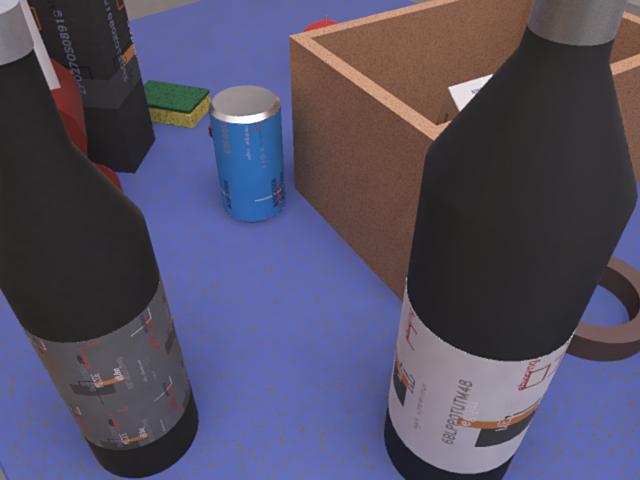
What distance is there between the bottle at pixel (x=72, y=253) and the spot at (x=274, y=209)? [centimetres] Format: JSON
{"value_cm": 32.8}
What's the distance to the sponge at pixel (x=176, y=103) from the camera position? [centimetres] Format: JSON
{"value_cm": 70.1}
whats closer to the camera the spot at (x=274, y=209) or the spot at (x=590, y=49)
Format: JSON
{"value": "spot at (x=590, y=49)"}
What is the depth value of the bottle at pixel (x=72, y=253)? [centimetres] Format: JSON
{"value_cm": 25.2}
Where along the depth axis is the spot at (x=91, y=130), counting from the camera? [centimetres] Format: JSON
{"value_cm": 60.5}
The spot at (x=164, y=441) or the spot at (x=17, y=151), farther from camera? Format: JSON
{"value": "spot at (x=164, y=441)"}
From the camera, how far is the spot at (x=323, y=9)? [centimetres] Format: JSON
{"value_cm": 100.1}
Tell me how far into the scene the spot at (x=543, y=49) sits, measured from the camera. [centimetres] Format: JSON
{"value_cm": 19.8}
